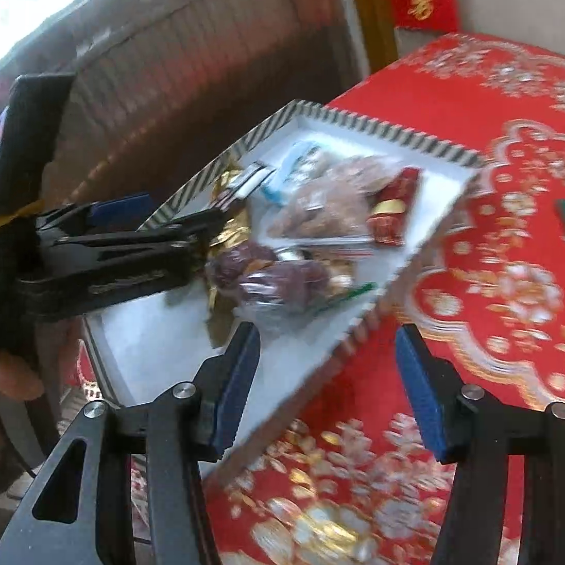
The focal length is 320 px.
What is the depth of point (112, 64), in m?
0.321
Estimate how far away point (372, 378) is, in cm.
18.2
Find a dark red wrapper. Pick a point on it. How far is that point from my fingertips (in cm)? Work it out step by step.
Where the fingertips would meet: pixel (329, 342), depth ≈ 12.9 cm
Dark red wrapper: pixel (394, 201), depth ≈ 24.1 cm
Ahead = object depth − fingertip depth = 24.1 − 12.9 = 11.2 cm
Right of the fingertips ≈ 5.2 cm
Down from the fingertips ≈ -7.9 cm
Total distance = √(ahead² + right² + down²) = √(11.2² + 5.2² + (-7.9)²) = 14.7 cm
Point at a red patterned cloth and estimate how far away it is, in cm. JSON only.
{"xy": [343, 503], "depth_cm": 14.0}
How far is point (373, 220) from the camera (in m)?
0.235
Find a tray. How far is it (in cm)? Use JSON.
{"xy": [145, 345], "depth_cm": 23.4}
